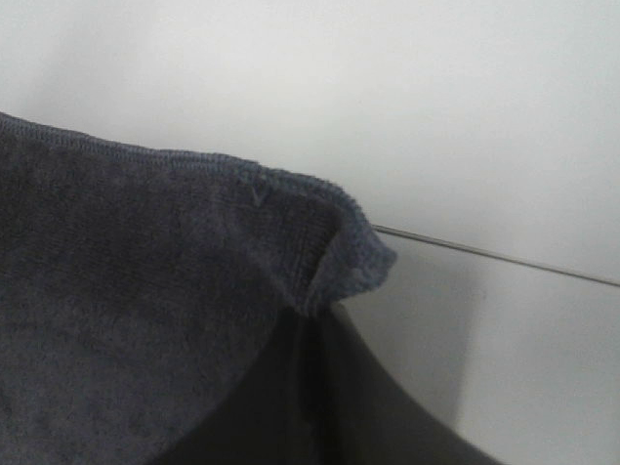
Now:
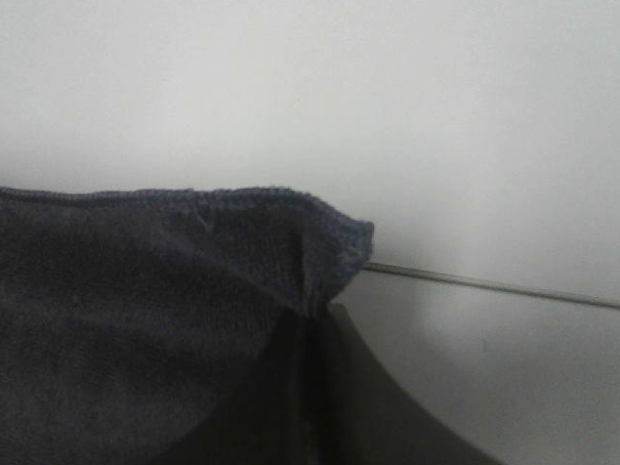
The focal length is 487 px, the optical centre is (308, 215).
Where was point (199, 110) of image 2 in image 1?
[272, 117]
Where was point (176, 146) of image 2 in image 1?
[254, 144]
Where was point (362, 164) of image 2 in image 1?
[399, 173]
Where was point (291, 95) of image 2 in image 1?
[346, 111]
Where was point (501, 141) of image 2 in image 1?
[504, 165]
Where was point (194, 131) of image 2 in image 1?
[268, 134]
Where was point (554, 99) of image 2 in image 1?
[547, 135]
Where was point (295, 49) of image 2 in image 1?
[351, 73]
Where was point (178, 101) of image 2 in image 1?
[255, 107]
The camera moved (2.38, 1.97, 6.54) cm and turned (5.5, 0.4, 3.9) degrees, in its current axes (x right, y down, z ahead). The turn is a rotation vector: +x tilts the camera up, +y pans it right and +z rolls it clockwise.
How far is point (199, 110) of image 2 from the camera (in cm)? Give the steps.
Same point in image 1: (272, 117)
Lens distortion: small
Without the rotation = (272, 117) rotated by (-5.5, -0.4, -3.9) degrees = (264, 168)
Parallax in x = 264 − 199 = 65 px
Pixels from centre = 264 − 308 = -44 px
Depth = (focal length × move right − pixels from centre × move ahead) / parallax = (487 × 2.38 − (-44) × 6.54) / 65 = (1159.06 − (-287.76)) / 65 = 1446.82 / 65 = 22.3 cm
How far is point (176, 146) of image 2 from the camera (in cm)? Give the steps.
Same point in image 1: (254, 144)
Lens distortion: small
Without the rotation = (254, 144) rotated by (-5.5, -0.4, -3.9) degrees = (248, 195)
Parallax in x = 248 − 176 = 72 px
Pixels from centre = 248 − 308 = -60 px
Depth = (focal length × move right − pixels from centre × move ahead) / parallax = (487 × 2.38 − (-60) × 6.54) / 72 = (1159.06 − (-392.4)) / 72 = 1551.46 / 72 = 21.5 cm
